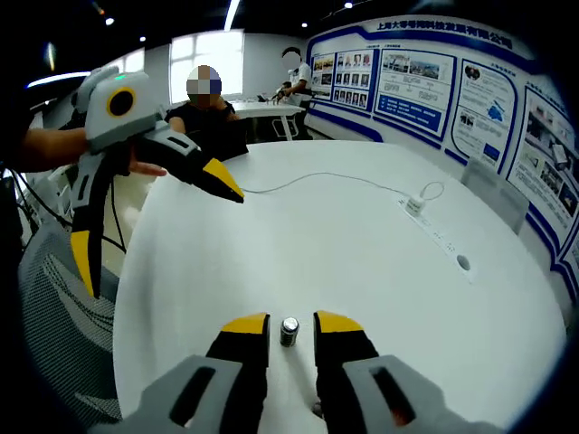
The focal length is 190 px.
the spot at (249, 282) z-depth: 0.232 m
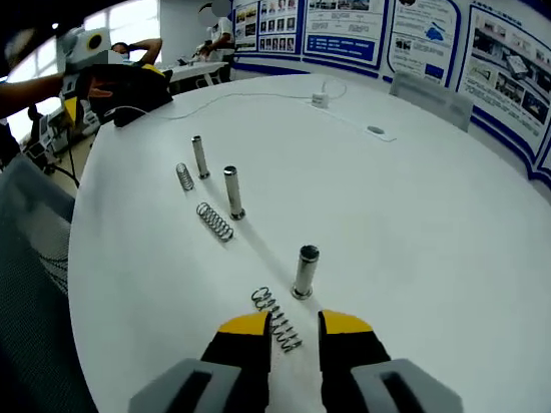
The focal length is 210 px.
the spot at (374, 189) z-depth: 0.252 m
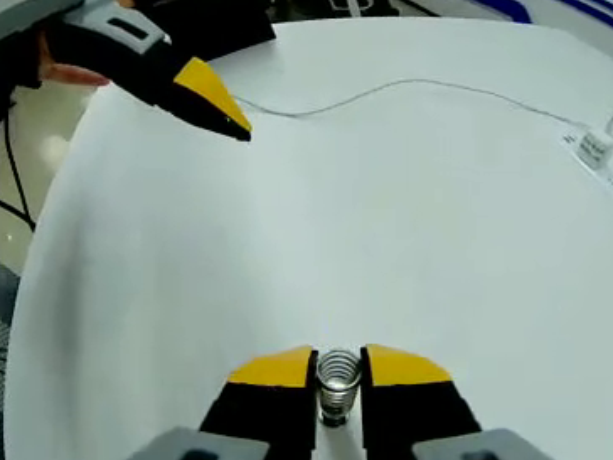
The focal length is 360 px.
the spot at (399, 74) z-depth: 0.441 m
